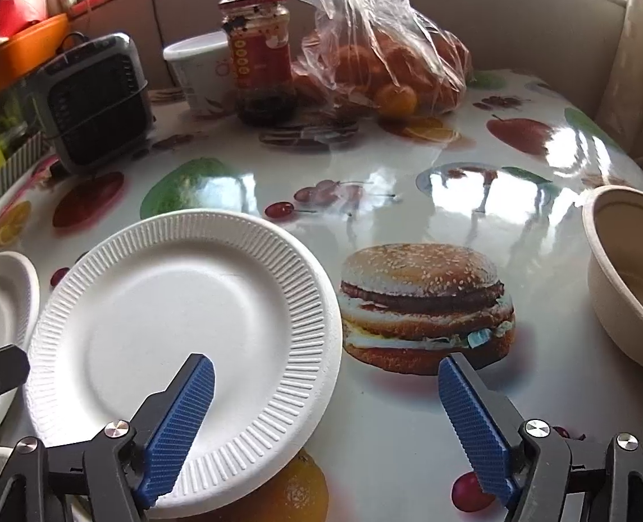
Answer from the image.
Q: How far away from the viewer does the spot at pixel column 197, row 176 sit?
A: About 26.9 cm from the camera.
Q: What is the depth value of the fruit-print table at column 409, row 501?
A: The depth is 10.7 cm.
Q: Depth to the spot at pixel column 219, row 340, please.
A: Somewhere near 16.4 cm.
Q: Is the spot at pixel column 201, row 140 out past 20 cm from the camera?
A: yep
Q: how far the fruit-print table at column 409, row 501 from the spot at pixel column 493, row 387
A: About 6.3 cm, straight-line.
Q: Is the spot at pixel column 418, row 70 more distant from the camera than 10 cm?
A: yep
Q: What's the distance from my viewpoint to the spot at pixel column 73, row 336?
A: About 15.5 cm from the camera.
